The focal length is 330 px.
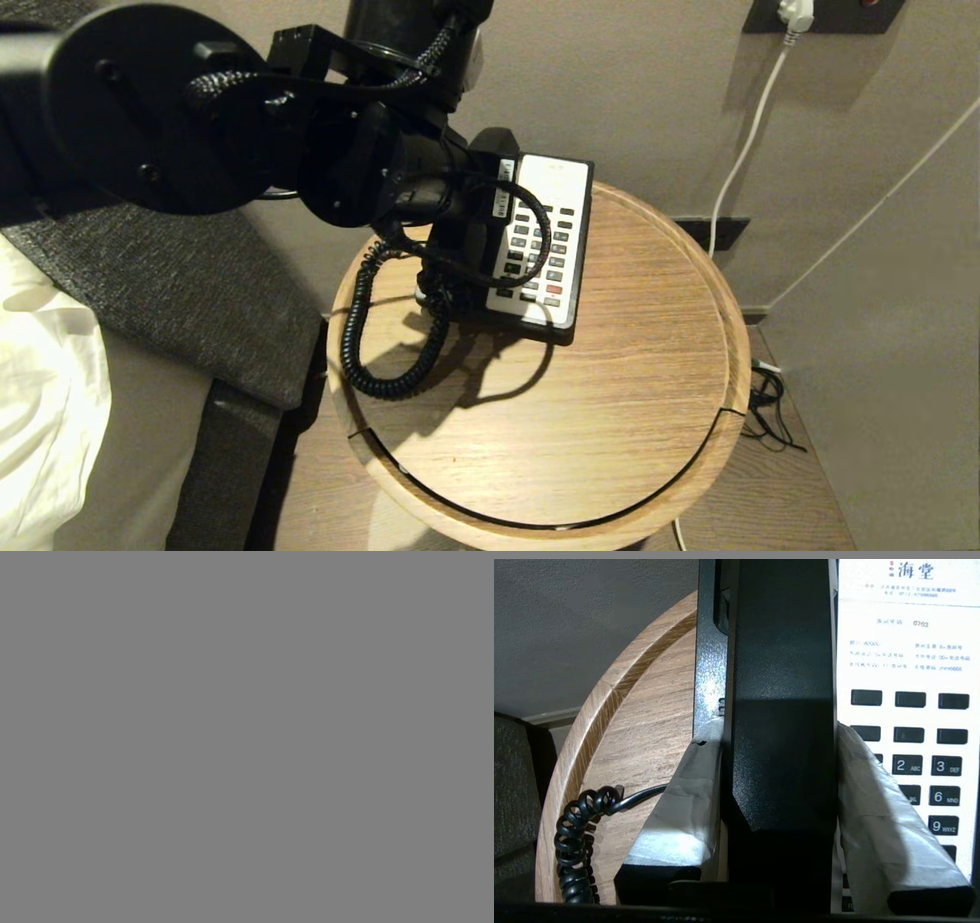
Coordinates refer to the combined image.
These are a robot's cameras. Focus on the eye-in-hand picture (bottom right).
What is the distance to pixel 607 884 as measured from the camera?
7.80 inches

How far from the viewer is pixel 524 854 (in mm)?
636

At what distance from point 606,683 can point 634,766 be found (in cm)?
5.7

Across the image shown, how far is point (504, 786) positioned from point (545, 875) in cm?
48.0

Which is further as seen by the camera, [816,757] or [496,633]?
[496,633]

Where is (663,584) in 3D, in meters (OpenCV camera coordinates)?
(-0.084, -0.179, 0.376)

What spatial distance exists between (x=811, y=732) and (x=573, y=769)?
0.540ft

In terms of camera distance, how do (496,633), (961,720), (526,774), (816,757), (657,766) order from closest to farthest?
(816,757) → (961,720) → (657,766) → (496,633) → (526,774)

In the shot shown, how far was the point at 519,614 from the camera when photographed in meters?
0.35

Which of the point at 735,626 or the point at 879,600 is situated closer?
the point at 735,626

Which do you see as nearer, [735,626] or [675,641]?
[735,626]

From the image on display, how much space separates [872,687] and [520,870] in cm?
70.7

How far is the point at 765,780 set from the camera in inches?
3.64

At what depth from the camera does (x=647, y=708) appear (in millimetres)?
215

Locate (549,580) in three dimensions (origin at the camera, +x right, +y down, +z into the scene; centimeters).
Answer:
(-17.8, -15.3, 31.5)

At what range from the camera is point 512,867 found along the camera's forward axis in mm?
596

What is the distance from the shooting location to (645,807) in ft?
0.68

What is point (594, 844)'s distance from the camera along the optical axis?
200 millimetres

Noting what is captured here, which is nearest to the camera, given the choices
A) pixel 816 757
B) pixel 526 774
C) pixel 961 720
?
pixel 816 757

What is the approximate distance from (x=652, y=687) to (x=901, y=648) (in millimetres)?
149

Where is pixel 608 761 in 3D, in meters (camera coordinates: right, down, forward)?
(-0.082, 0.013, 0.209)

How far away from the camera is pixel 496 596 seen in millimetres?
319
